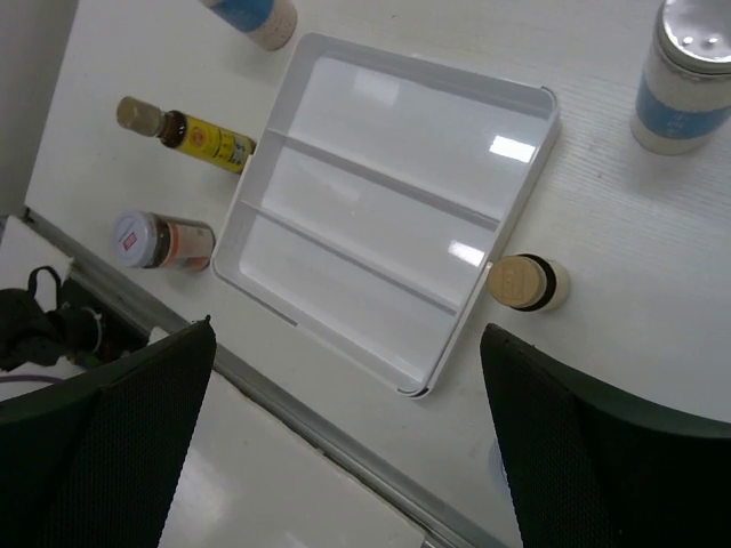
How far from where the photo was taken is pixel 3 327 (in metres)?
0.494

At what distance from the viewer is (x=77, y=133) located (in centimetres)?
66.8

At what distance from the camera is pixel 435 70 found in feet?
1.293

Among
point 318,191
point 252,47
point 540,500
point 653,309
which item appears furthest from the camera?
point 252,47

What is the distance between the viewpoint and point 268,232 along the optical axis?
0.494 metres

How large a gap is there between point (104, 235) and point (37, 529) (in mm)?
655

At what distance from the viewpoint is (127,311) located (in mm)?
605

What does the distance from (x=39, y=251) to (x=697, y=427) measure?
2.780 ft

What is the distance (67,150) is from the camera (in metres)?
0.678

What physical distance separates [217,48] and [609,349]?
0.539m

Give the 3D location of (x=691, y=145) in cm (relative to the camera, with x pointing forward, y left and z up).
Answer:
(31.3, -23.1, 9.6)

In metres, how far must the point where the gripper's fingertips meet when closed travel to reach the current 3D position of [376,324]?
0.284

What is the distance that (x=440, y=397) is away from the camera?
1.345 feet

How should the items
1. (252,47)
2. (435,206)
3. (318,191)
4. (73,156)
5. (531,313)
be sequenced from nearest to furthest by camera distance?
(531,313), (435,206), (318,191), (252,47), (73,156)

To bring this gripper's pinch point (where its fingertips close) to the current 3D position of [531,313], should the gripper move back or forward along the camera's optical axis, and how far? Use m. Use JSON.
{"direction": "forward", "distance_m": 0.226}

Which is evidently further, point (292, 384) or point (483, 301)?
point (292, 384)

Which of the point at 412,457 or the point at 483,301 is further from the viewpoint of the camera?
the point at 412,457

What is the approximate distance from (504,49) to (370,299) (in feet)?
0.836

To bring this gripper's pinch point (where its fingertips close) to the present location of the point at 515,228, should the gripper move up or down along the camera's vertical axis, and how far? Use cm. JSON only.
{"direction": "up", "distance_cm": 6.1}

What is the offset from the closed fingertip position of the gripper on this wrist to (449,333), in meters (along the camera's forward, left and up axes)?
(0.210, -0.073, -0.026)

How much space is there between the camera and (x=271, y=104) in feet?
1.650

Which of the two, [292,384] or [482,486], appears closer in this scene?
[482,486]

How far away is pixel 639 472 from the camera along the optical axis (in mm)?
64

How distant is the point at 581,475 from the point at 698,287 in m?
0.320

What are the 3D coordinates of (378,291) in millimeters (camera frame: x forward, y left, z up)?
(432, -12, -10)

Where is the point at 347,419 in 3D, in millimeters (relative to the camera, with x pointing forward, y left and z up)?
(452, 18, -140)

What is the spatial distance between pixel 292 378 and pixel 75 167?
0.488 meters
